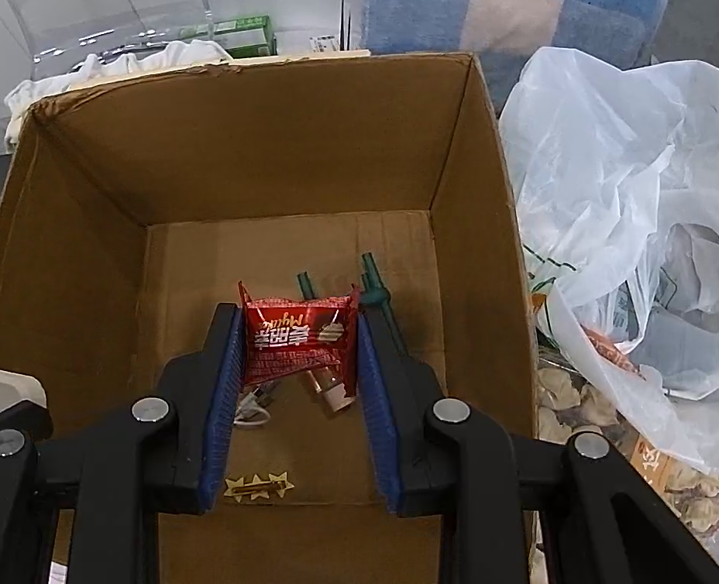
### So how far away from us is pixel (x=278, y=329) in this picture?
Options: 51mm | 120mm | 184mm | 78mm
120mm

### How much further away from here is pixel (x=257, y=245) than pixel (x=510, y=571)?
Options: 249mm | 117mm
249mm

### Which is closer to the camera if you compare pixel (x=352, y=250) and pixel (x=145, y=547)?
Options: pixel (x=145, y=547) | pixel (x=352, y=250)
pixel (x=145, y=547)

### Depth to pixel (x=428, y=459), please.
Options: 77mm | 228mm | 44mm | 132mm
77mm

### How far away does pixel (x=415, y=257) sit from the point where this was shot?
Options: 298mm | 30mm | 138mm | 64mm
298mm

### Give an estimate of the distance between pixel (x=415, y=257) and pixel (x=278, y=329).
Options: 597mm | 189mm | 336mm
189mm

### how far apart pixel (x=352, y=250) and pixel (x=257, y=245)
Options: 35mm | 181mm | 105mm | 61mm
61mm

